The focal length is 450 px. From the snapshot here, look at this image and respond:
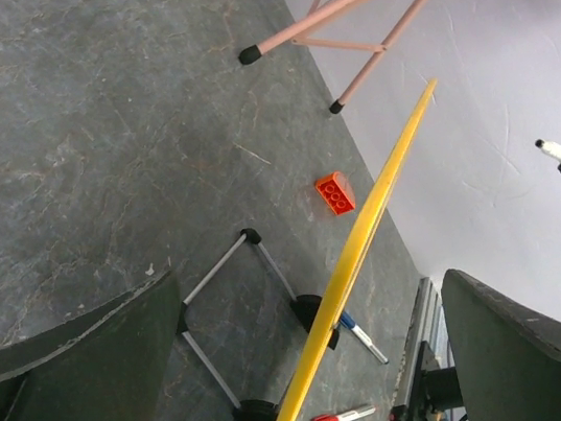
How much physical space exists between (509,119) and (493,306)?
2.625 ft

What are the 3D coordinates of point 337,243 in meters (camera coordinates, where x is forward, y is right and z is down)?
(0.655, 0.084, 0.049)

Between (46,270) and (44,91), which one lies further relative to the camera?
(44,91)

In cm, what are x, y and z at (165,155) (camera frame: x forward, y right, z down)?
(42.1, -10.3, -5.0)

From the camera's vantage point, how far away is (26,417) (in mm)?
72

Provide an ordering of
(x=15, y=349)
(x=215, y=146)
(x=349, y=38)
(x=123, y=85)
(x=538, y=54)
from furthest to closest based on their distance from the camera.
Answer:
1. (x=349, y=38)
2. (x=538, y=54)
3. (x=215, y=146)
4. (x=123, y=85)
5. (x=15, y=349)

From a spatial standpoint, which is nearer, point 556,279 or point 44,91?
point 44,91

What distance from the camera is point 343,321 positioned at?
1.882 feet

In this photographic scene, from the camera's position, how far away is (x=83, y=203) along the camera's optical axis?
33.3 centimetres

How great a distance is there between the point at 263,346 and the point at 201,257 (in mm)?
108

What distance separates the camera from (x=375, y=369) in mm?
611

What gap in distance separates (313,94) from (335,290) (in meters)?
0.672

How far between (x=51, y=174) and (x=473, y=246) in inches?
32.06

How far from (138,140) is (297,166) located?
0.274 meters

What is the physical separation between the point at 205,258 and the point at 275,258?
0.366 ft

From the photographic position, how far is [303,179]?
0.634 m

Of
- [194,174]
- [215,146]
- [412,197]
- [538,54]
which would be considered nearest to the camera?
[194,174]

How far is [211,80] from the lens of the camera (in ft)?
1.735

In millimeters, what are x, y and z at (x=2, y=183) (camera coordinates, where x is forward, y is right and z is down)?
(292, -170, -17)

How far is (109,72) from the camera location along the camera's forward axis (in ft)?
1.319

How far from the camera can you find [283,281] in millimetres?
498

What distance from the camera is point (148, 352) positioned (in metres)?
0.121

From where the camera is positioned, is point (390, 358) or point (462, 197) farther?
point (462, 197)
